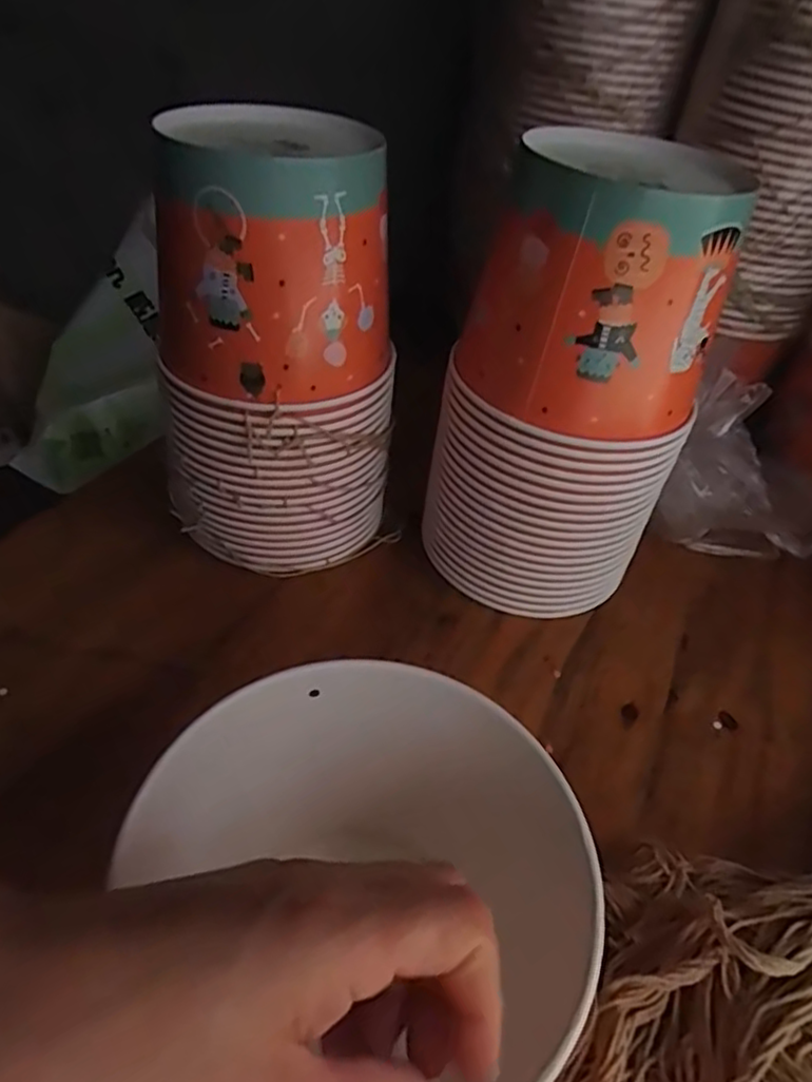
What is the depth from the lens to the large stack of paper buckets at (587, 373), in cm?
45.6
